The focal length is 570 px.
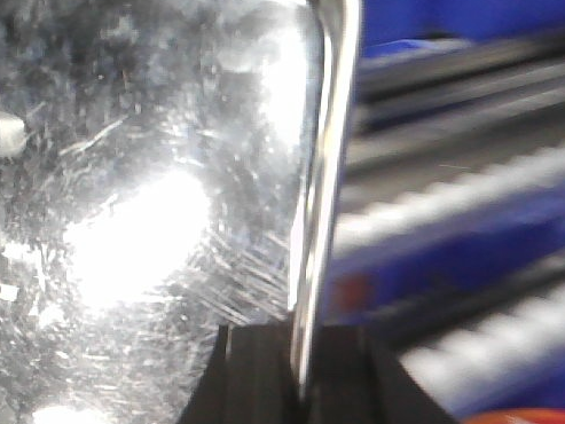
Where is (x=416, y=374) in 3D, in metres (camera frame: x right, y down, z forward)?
(0.082, 0.099, 0.347)

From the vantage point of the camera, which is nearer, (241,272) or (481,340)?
(241,272)

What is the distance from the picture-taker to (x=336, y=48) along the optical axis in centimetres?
13.3

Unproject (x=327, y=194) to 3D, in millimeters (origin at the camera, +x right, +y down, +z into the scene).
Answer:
(10, -4, 130)

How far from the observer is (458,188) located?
0.456 metres

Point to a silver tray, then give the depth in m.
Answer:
(126, 183), 0.155 m

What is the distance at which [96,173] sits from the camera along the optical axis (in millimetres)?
157

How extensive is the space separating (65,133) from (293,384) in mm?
101

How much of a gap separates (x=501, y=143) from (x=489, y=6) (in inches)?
11.43

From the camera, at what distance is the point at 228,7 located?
14.3cm

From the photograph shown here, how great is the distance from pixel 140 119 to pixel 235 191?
0.033 m

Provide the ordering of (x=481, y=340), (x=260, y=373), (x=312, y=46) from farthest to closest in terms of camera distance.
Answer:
(x=481, y=340) > (x=312, y=46) > (x=260, y=373)

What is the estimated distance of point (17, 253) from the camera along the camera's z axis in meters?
0.165

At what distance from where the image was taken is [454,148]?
477 mm

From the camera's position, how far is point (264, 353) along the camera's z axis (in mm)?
100

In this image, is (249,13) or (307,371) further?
(249,13)

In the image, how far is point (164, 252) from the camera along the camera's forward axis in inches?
6.06

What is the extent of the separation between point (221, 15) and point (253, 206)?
0.049 metres
